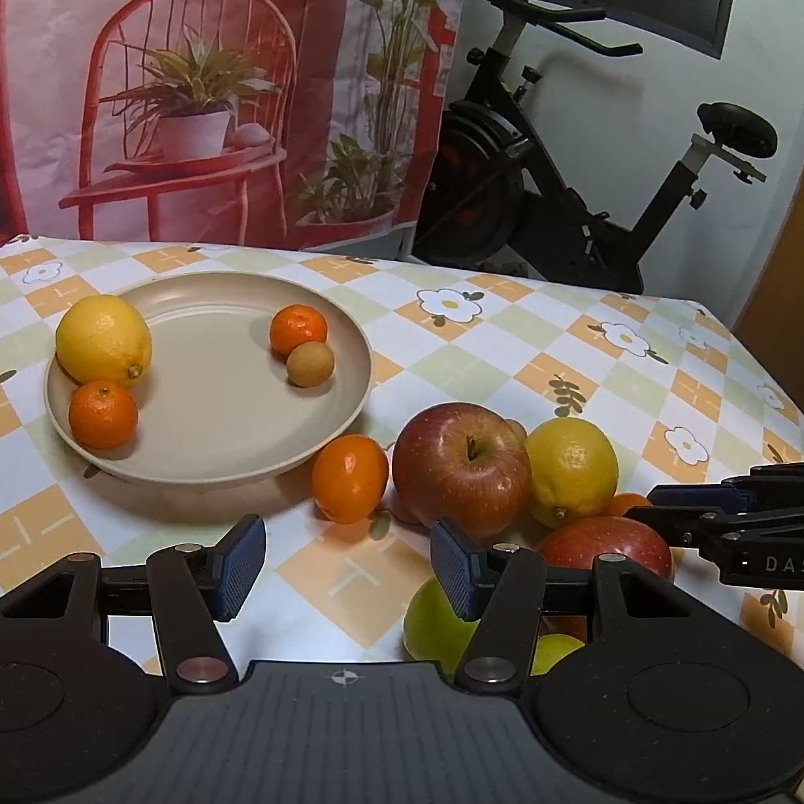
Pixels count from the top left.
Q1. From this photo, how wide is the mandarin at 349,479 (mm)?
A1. 36 millimeters

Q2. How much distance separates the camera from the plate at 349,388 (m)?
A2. 0.290 meters

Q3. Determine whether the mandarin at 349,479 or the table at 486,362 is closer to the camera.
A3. The mandarin

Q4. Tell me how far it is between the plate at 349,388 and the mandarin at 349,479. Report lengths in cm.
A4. 8.5 centimeters

